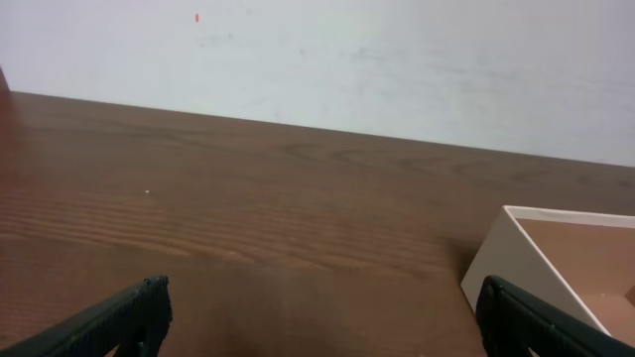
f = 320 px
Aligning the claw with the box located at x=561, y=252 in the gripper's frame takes 0.228 metres right and 0.123 metres down.
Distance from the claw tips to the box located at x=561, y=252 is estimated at 0.311 metres.
